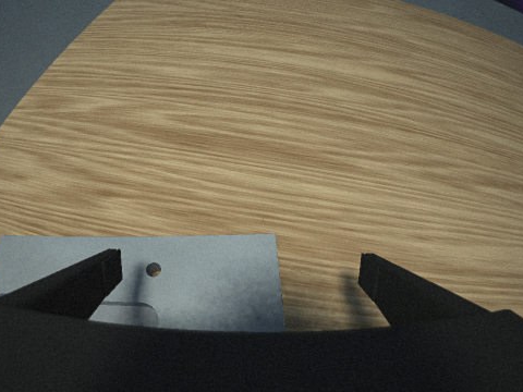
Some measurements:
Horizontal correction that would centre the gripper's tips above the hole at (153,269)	0.05m
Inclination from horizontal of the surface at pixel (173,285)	0°
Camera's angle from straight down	35°
